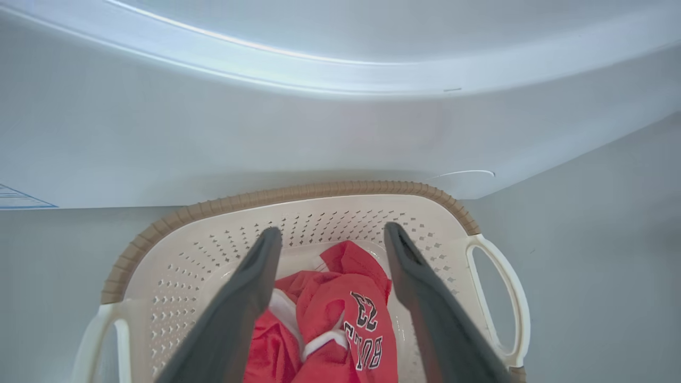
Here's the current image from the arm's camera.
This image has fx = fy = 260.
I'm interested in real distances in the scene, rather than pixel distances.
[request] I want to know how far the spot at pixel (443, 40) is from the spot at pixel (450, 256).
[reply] 19.6cm.
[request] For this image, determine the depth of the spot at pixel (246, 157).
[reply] 18.3cm.
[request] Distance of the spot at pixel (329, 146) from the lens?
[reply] 18.4cm.
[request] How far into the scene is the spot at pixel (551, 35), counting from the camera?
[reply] 12.7cm.
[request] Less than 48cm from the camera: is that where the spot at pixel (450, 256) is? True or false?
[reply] True.
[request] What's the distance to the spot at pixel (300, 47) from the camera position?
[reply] 11.7cm.
